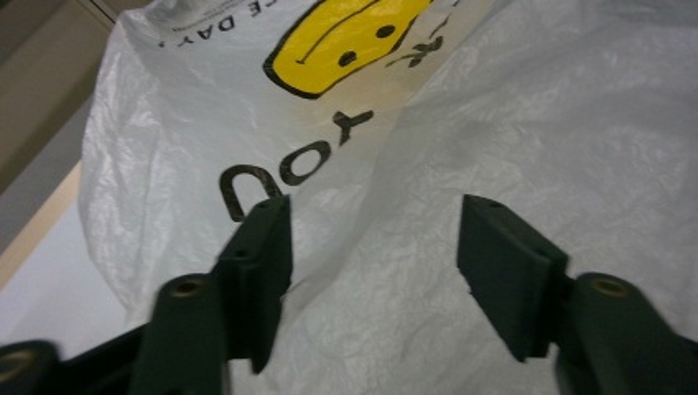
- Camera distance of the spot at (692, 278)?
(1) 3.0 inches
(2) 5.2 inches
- 2
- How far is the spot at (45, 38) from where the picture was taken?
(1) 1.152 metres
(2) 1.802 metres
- 1
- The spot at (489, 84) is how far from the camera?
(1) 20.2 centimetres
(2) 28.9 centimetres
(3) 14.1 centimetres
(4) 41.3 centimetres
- 1
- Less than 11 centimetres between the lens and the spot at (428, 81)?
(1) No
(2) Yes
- 1
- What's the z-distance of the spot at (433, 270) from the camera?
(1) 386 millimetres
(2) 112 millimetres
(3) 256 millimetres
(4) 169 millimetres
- 4
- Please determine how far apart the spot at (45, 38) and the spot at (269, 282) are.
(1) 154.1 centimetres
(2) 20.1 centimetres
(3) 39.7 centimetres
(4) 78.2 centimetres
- 1
